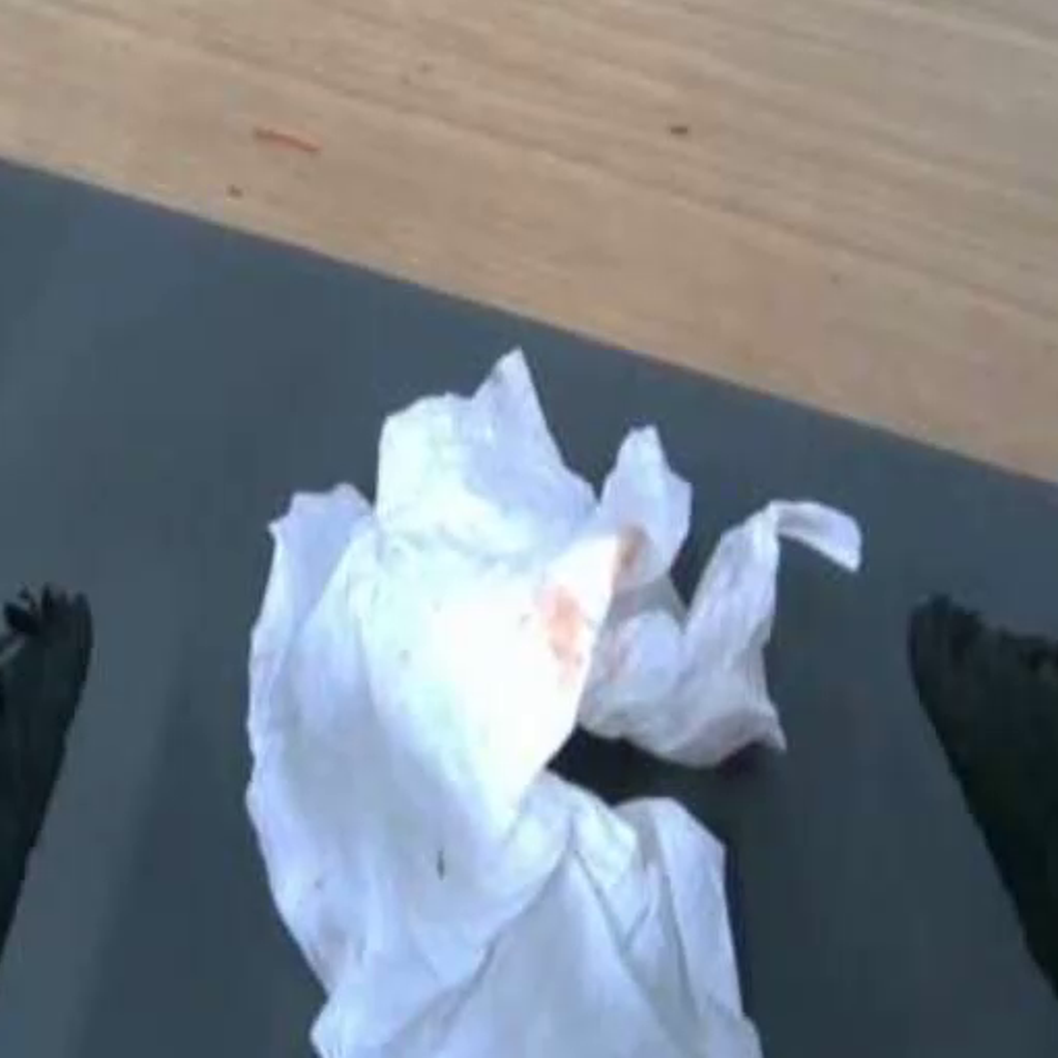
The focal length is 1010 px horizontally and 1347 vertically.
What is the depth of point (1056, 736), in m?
0.096
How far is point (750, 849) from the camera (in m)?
0.142
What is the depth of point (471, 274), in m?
0.176
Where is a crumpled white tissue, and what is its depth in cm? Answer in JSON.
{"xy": [516, 860], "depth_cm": 11.1}
